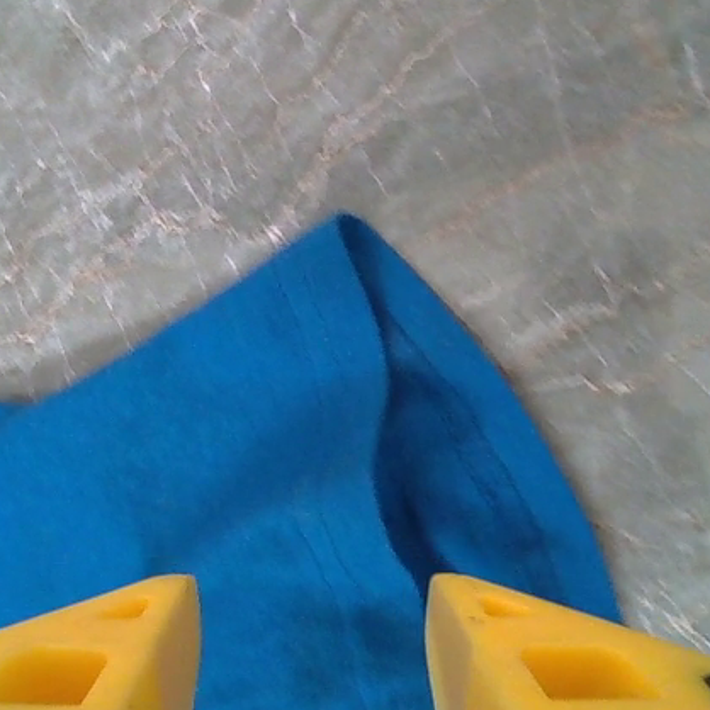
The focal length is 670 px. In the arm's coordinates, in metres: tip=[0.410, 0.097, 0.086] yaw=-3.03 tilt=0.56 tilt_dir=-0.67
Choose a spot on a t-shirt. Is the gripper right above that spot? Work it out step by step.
T-shirt: at (272, 517)
Where the gripper would land: (419, 499)
Offset right in the picture ≈ -0.032 m
Offset up in the picture ≈ -0.004 m
Picture right, in the arm's axes = (cos(yaw), sin(yaw)) = (cos(-3.03), sin(-3.03)) = (-0.994, -0.111)
Picture up, in the arm's axes = (-sin(yaw), cos(yaw)) = (0.111, -0.994)
Move = offset right × picture right + offset up × picture up = -0.032 × (-0.994, -0.111) + (-0.004) × (0.111, -0.994) = (0.031, 0.008) m
Target = tip + move = (0.410, 0.097) + (0.031, 0.008) = (0.441, 0.105) m
Distance to move = √(0.031² + 0.008²) = 0.032 m
Lined up (within 0.02 m)? 0.032 ≥ 0.02, so no
